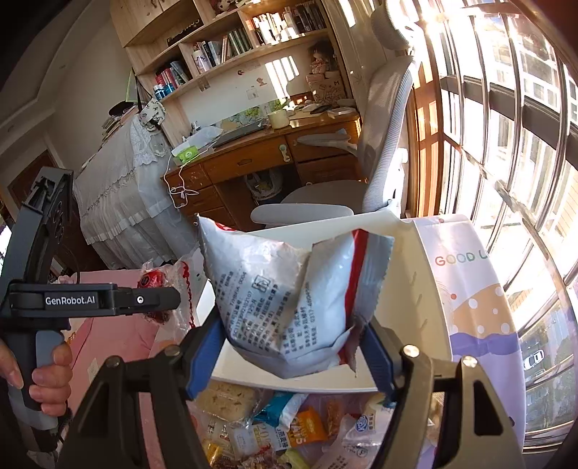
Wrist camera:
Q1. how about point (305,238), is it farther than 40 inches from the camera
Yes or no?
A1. no

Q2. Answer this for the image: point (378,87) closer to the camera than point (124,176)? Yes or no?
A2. yes

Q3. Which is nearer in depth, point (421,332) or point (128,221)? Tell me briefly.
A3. Of point (421,332) and point (128,221), the lower depth value goes to point (421,332).

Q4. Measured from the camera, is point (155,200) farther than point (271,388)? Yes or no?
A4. yes

